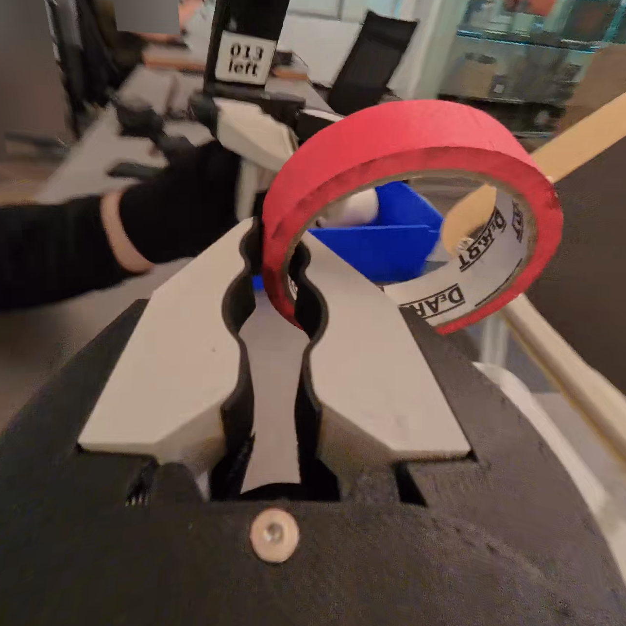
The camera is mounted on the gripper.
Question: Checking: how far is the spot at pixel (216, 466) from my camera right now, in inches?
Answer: 13.3

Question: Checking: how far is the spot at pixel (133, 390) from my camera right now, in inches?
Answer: 2.8

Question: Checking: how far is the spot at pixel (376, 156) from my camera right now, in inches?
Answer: 3.8

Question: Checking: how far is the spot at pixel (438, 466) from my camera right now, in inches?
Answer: 2.7

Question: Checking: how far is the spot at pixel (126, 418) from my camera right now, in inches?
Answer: 2.7

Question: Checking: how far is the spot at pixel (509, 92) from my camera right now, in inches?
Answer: 180.9

